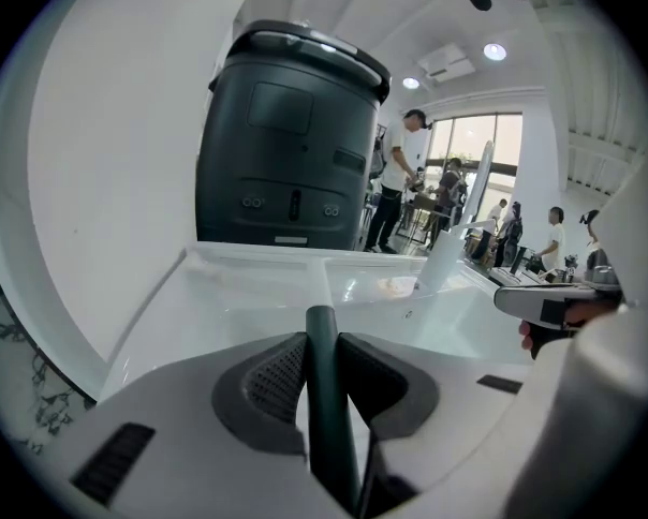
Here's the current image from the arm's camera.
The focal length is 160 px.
<question>Point to a green handle.</question>
<answer><326, 395></answer>
<question>Which one is closer to the lens, point <349, 344> or point <381, 179>, in this image?</question>
<answer>The nearer to the camera, of point <349, 344> and point <381, 179>, is point <349, 344>.</answer>
